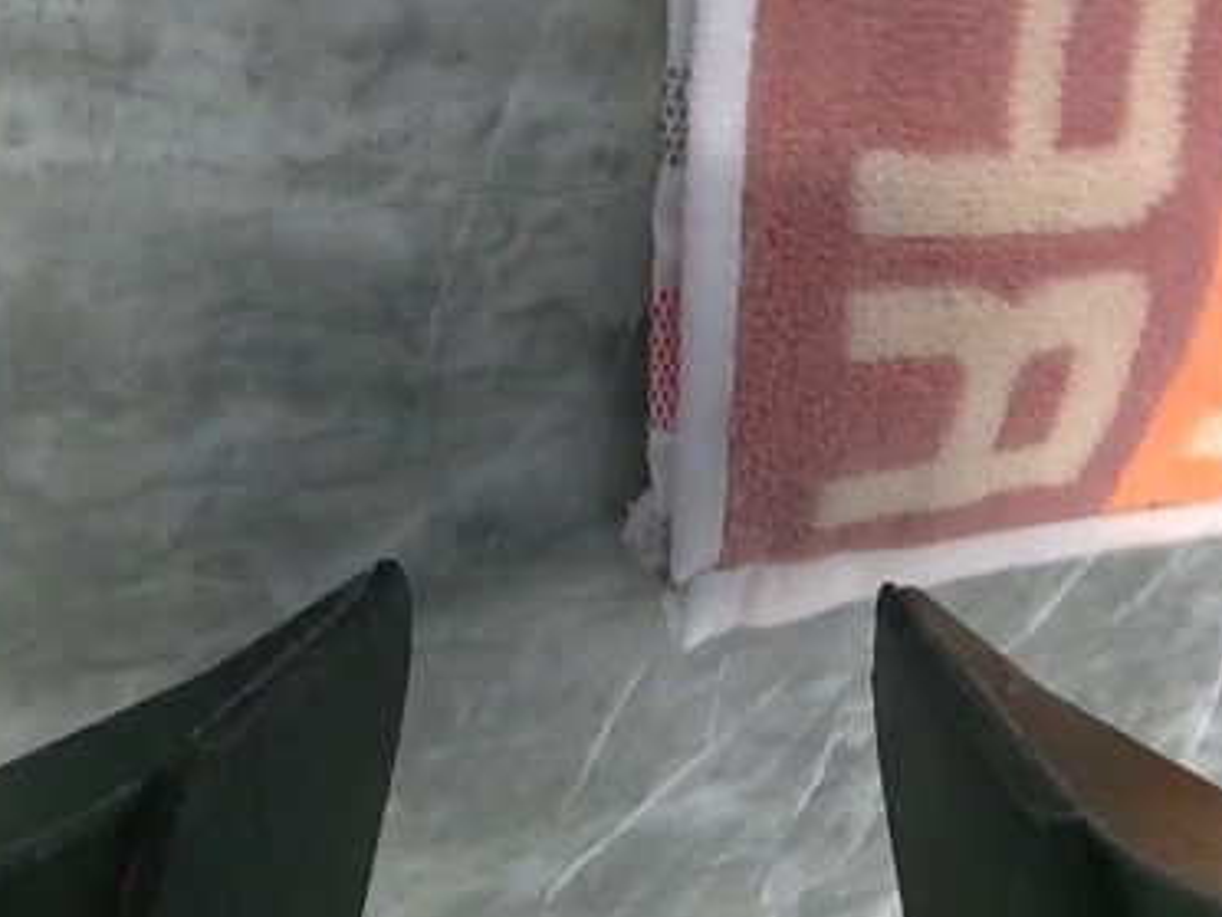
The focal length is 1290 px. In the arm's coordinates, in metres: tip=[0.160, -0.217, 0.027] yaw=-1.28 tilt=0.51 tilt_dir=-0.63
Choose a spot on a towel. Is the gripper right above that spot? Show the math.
Towel: at (1207, 80)
Going straight down, the gripper lands at: (583, 515)
Error right in the picture ≈ 0.072 m
Error up in the picture ≈ 0.053 m
Picture right, in the arm's axes = (cos(yaw), sin(yaw)) = (cos(-1.28), sin(-1.28)) = (0.287, -0.958)
Picture up, in the arm's axes = (-sin(yaw), cos(yaw)) = (0.958, 0.287)
Move = error right × picture right + error up × picture up = 0.072 × (0.287, -0.958) + 0.053 × (0.958, 0.287) = (0.071, -0.054) m
Target = tip + move = (0.160, -0.217) + (0.071, -0.054) = (0.231, -0.271) m
Length of the move = √(0.071² + (-0.054)²) = 0.089 m
Lined up (within 0.02 m)? 0.089 ≥ 0.02, so no
